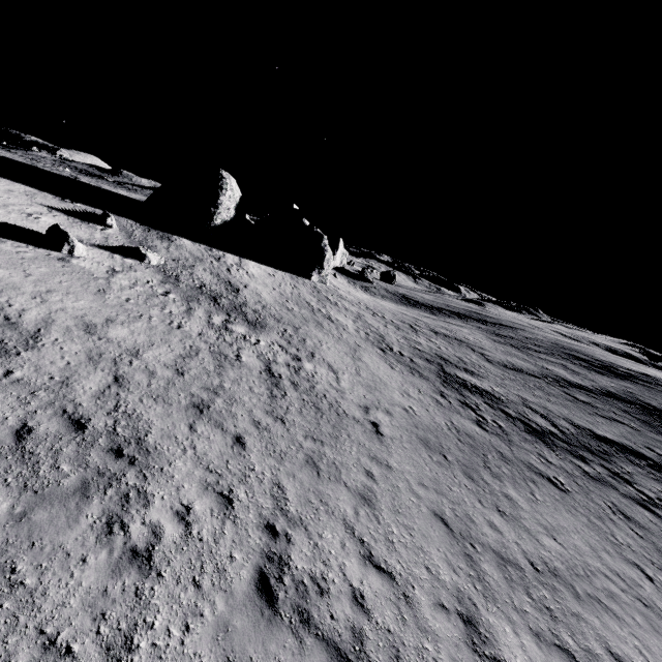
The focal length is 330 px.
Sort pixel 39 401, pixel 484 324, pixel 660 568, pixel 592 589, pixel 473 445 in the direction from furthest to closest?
pixel 484 324 > pixel 473 445 > pixel 660 568 > pixel 592 589 > pixel 39 401

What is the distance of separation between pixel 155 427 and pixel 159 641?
5.15 m

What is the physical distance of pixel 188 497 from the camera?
7621 millimetres

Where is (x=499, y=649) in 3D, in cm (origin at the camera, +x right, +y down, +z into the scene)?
(348, 658, 684)

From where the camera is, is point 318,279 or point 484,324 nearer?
point 318,279

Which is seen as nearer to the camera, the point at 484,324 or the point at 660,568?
the point at 660,568

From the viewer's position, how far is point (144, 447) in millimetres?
8438

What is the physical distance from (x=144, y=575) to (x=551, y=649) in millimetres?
8628

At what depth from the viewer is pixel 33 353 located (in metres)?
9.95

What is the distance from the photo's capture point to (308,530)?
8008 mm

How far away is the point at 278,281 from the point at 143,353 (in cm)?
2022

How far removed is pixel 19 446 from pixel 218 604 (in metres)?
5.46

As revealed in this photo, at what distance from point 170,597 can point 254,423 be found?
18.7ft

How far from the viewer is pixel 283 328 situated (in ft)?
70.0

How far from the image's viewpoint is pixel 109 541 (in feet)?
20.1

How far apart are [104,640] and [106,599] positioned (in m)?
0.59

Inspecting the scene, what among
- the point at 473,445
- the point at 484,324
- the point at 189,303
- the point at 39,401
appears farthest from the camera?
the point at 484,324

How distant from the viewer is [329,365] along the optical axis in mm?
18609

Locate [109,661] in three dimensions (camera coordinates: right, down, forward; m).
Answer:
(-3.14, 4.68, 4.69)

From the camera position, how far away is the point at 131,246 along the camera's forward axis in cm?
2222

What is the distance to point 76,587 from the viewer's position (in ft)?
17.4

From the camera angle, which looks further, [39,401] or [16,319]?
[16,319]

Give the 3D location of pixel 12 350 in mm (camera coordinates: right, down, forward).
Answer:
(-9317, 561, 9695)
